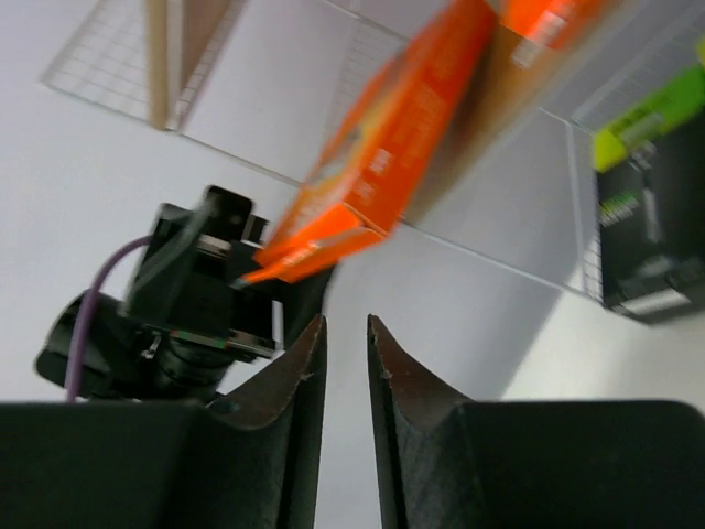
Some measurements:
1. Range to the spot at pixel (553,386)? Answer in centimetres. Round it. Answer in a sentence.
The depth is 45 centimeters.
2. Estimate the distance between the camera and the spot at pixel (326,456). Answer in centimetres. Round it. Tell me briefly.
60 centimeters, roughly.
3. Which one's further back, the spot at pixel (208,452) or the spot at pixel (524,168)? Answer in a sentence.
I'd go with the spot at pixel (524,168).
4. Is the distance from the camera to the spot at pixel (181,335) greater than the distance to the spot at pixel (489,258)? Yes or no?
no
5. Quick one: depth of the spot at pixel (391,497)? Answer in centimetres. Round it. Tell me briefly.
Roughly 7 centimeters.
